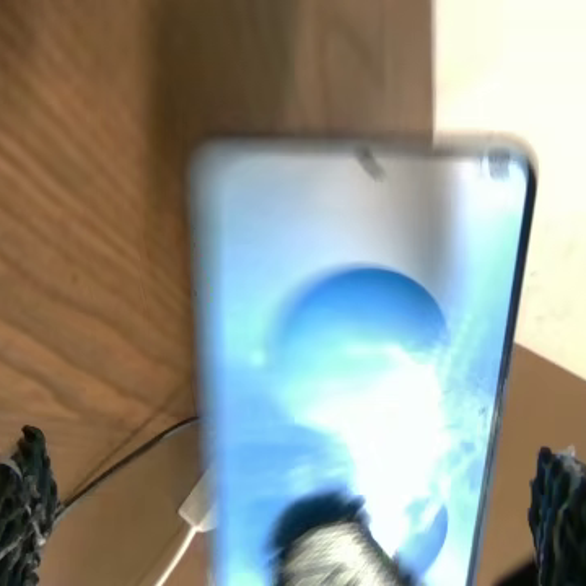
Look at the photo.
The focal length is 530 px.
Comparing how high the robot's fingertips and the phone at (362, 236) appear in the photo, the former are lower.
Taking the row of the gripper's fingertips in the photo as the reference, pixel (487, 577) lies below it.
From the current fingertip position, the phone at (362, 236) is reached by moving 2 centimeters right, 3 centimeters up and 5 centimeters forward.
